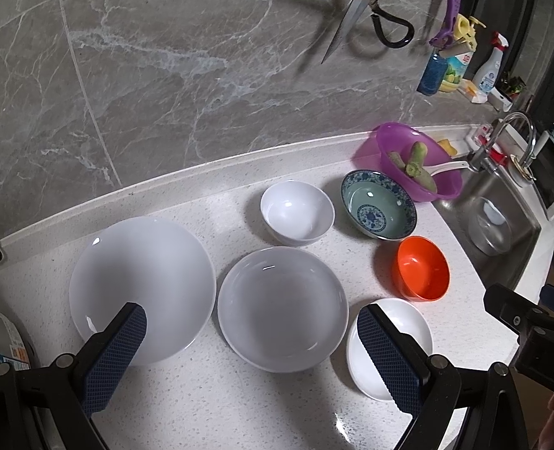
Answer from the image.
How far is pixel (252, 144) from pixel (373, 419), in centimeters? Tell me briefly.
From pixel (252, 144) to pixel (373, 419) it is 45.2 cm.
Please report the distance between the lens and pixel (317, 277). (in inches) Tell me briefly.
Measured from the camera, pixel (317, 277) is 14.5 in away.
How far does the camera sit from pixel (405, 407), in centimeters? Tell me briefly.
The estimated depth of pixel (405, 407) from the camera is 6.3 cm.
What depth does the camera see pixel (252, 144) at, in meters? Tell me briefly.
Pixel (252, 144) appears at a camera distance of 0.399 m.
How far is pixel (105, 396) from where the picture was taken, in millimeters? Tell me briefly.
Measured from the camera, pixel (105, 396) is 59 mm away.
